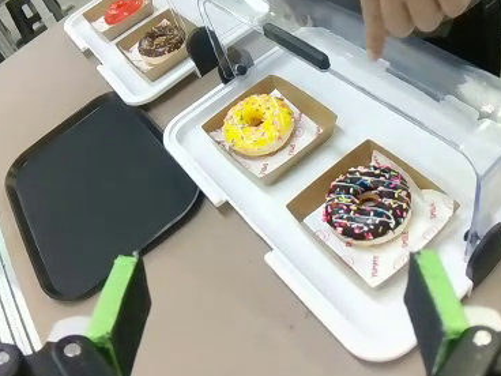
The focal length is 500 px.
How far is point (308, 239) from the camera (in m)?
0.501
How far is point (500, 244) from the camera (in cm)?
39.3
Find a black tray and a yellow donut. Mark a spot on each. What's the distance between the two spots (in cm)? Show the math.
Black tray: at (98, 191), depth ≈ 66.8 cm
Yellow donut: at (259, 123), depth ≈ 61.6 cm
Difference in the image plane ≈ 24.3 cm
Depth difference = 66.8 - 61.6 = 5.2 cm
Distance = sqrt(difference in the image plane^2 + depth difference^2) = sqrt(24.3^2 + 5.2^2) = 24.9 cm
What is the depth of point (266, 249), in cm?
52.9
